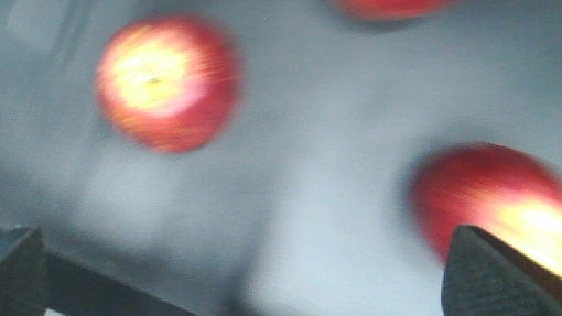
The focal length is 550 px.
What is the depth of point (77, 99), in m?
0.311
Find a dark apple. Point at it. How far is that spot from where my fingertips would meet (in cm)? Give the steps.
Where the fingertips would meet: pixel (250, 265), depth ≈ 12.0 cm
Dark apple: pixel (166, 80), depth ≈ 25.7 cm
Forward = object depth - fingertip depth = 25.7 - 12.0 = 13.7 cm
Right of the fingertips ≈ -3.9 cm
Down from the fingertips ≈ -5.3 cm
Distance = sqrt(forward^2 + right^2 + down^2) = sqrt(13.7^2 + (-3.9)^2 + (-5.3)^2) = 15.2 cm
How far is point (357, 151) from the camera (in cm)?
31.2
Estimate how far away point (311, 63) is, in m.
0.313
